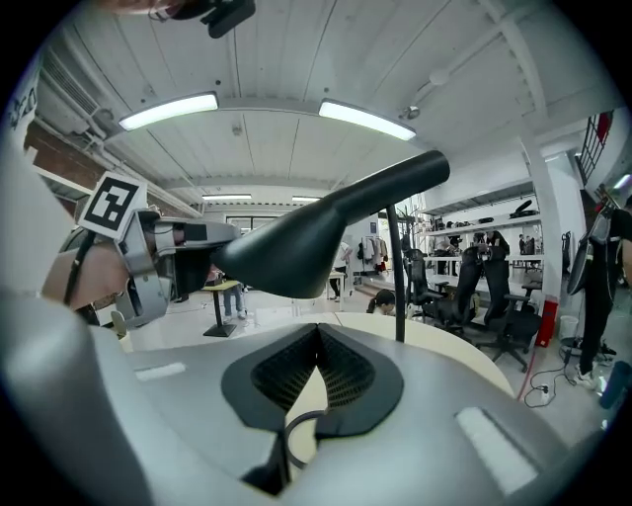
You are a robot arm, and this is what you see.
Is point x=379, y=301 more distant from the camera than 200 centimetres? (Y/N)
N

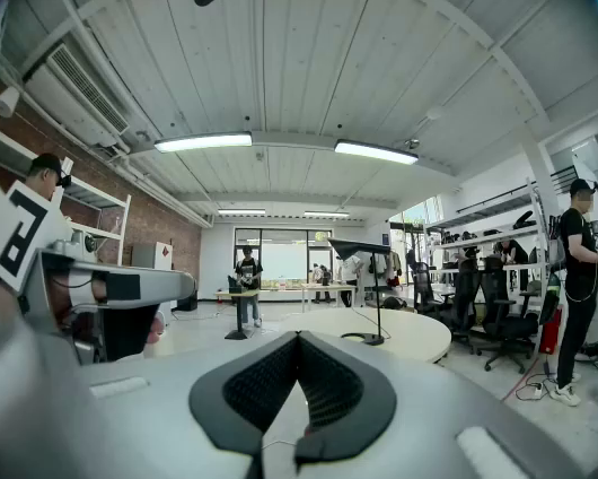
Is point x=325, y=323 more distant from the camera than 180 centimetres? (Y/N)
N

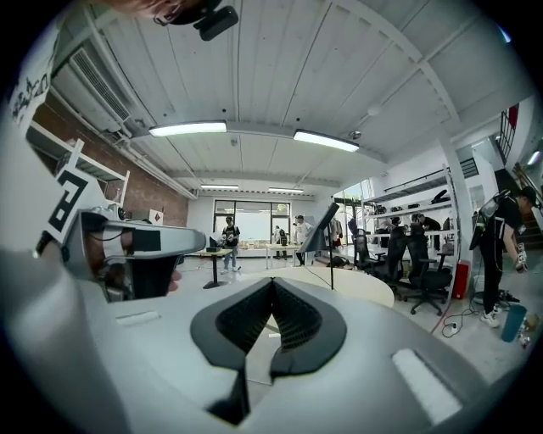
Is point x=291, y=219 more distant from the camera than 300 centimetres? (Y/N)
Y

